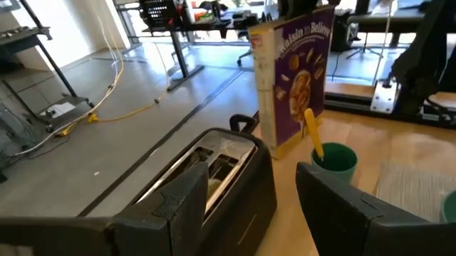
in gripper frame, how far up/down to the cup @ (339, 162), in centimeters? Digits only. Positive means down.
15.4
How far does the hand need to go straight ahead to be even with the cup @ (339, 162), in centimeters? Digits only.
30.0
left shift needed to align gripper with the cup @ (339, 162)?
No
